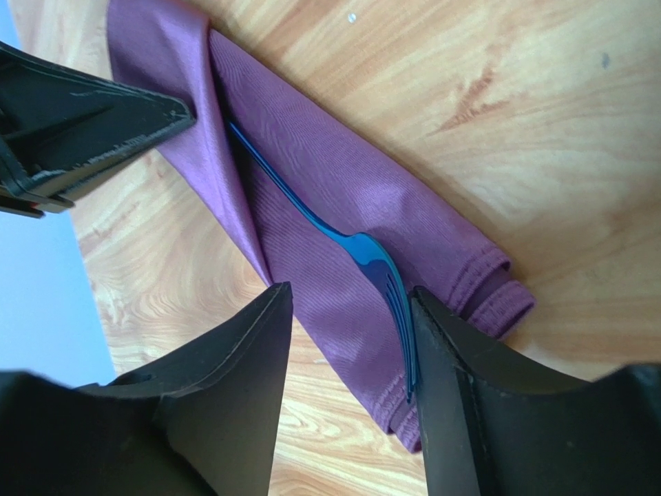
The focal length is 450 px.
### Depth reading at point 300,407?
25.0 cm.

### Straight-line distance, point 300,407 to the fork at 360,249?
12.7 cm.

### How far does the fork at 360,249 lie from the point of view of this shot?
16.4 cm.

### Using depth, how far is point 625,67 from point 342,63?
9.9 cm.

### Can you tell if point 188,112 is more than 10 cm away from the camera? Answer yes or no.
Yes.

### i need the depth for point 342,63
17.0 cm.

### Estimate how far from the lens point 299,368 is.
24.2 cm.

